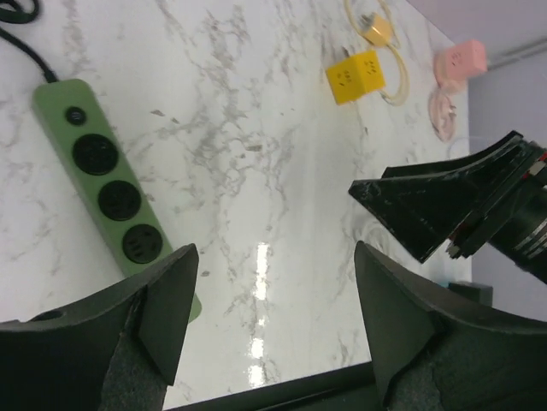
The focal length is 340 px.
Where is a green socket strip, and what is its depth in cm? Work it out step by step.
Pixel: (67, 109)
Endpoints: (76, 186), (127, 160)
Span in pixels = √((127 - 76)² + (186 - 160)²) = 57 px
True span ≈ 4.8 cm
Distance = focal length · true span / span in pixels = 340 · 4.8 / 57 = 28.6 cm
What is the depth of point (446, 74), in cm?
72.6
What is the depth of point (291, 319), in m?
0.451
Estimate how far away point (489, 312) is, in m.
0.073
